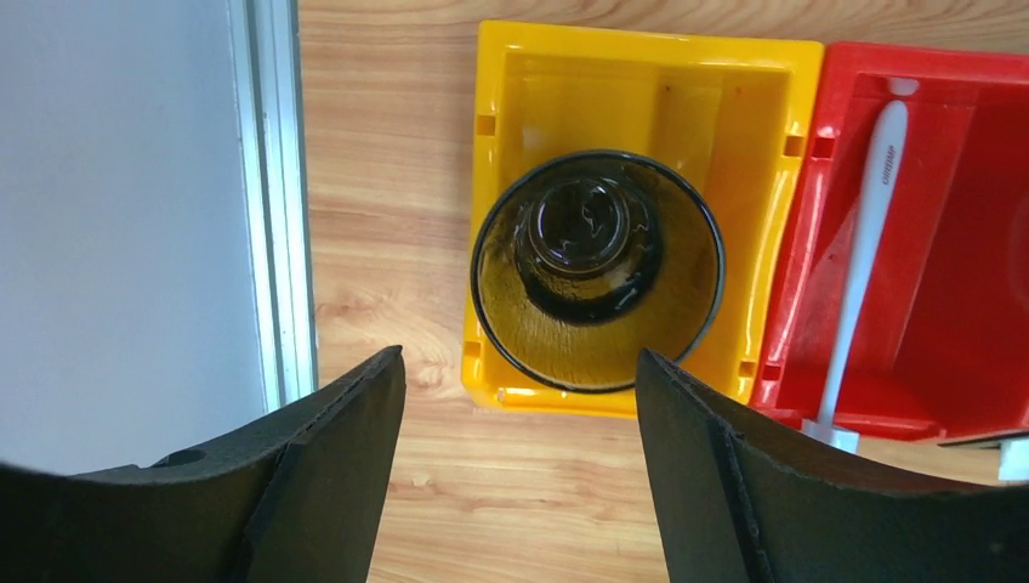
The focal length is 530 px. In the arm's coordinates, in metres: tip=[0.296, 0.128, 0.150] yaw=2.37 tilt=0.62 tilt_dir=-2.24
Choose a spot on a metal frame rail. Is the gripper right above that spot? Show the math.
Metal frame rail: pixel (271, 207)
Spot straight below the gripper: (534, 285)
Error right in the picture ≈ -0.170 m
Error up in the picture ≈ 0.021 m
Picture right, in the arm's axes = (cos(yaw), sin(yaw)) = (cos(2.37), sin(2.37)) = (-0.717, 0.697)
Picture up, in the arm's axes = (-sin(yaw), cos(yaw)) = (-0.697, -0.717)
Move = error right × picture right + error up × picture up = -0.170 × (-0.717, 0.697) + 0.021 × (-0.697, -0.717) = (0.107, -0.134) m
Goal = tip + move = (0.296, 0.128) + (0.107, -0.134) = (0.403, -0.006) m
Distance to move = √(0.107² + (-0.134)²) = 0.171 m
Lined up (within 0.02 m)? 0.171 ≥ 0.02, so no
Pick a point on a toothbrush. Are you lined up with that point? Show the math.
Toothbrush: pixel (865, 243)
Spot straight below the gripper: (534, 285)
Error right in the picture ≈ 0.154 m
Error up in the picture ≈ 0.018 m
Picture right, in the arm's axes = (cos(yaw), sin(yaw)) = (cos(2.37), sin(2.37)) = (-0.717, 0.697)
Picture up, in the arm's axes = (-sin(yaw), cos(yaw)) = (-0.697, -0.717)
Move = error right × picture right + error up × picture up = 0.154 × (-0.717, 0.697) + 0.018 × (-0.697, -0.717) = (-0.123, 0.094) m
Goal = tip + move = (0.296, 0.128) + (-0.123, 0.094) = (0.173, 0.222) m
Distance to move = √((-0.123)² + 0.094²) = 0.155 m
Lined up (within 0.02 m)? 0.155 ≥ 0.02, so no
